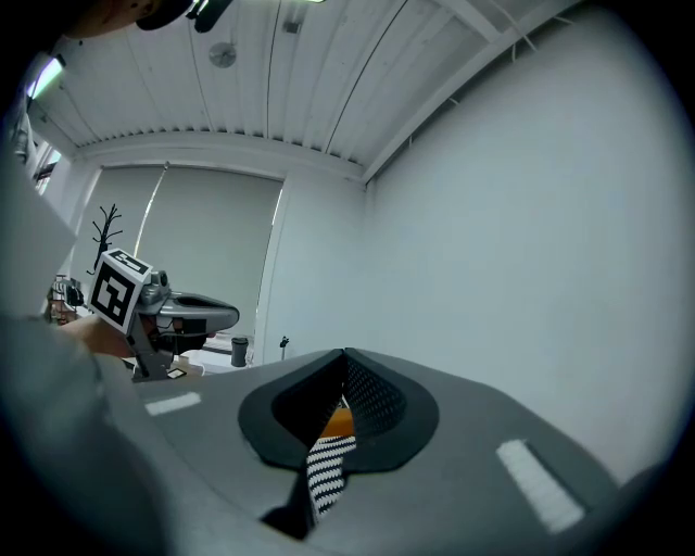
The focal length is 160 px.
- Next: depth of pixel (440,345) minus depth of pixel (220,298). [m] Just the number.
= -0.67
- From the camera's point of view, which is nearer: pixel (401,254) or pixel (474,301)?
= pixel (474,301)
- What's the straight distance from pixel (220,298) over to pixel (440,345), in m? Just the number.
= 2.01
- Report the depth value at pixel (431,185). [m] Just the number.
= 1.07
